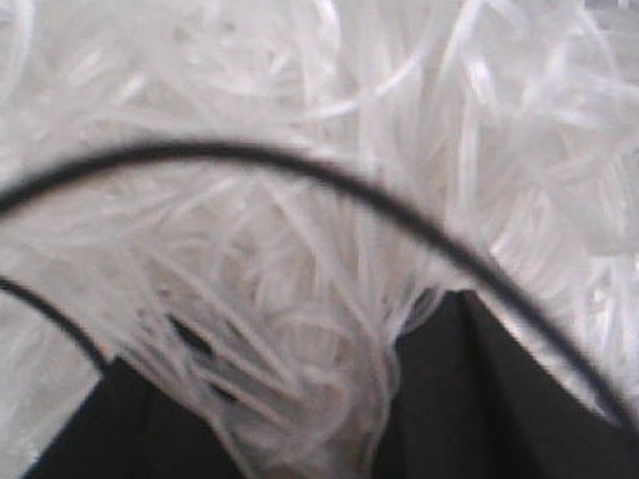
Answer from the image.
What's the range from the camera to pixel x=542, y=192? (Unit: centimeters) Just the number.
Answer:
12.8
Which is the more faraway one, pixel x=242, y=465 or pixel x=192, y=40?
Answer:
pixel x=192, y=40
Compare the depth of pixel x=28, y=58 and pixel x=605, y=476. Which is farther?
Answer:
pixel x=28, y=58
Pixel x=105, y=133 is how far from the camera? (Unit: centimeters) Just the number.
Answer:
12.3
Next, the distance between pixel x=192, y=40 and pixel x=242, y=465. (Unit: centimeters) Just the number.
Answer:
6.5
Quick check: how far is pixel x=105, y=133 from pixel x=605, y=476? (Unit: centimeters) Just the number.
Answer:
8.1
